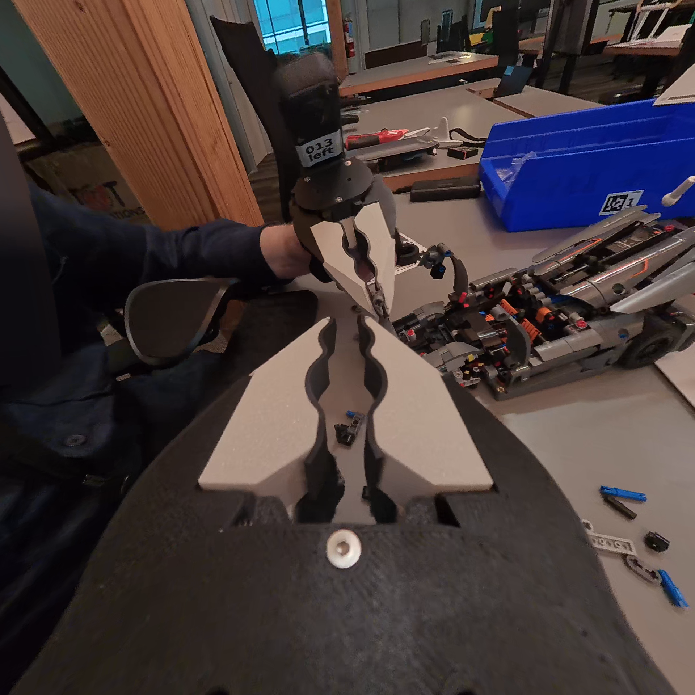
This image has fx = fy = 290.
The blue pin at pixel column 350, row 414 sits 0.267 m from the camera.
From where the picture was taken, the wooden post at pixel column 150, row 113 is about 0.476 m away.
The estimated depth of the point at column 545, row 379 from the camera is 0.248 m.
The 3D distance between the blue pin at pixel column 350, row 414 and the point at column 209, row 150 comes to 0.575 m.
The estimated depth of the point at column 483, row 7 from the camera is 4.556 m.
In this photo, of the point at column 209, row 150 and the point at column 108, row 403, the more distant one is the point at column 209, row 150.
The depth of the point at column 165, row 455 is 0.069 m.
